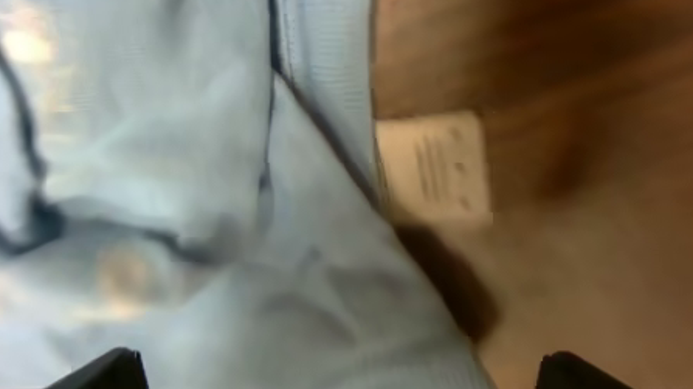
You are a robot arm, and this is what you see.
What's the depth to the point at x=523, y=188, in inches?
4.5in.
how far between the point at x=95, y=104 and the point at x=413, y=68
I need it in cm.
7.1cm.
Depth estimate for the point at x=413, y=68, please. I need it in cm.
10.7cm.
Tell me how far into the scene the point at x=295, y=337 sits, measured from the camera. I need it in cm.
13.6cm.
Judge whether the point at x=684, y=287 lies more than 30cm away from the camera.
No.
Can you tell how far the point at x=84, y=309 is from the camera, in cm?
13.4cm.
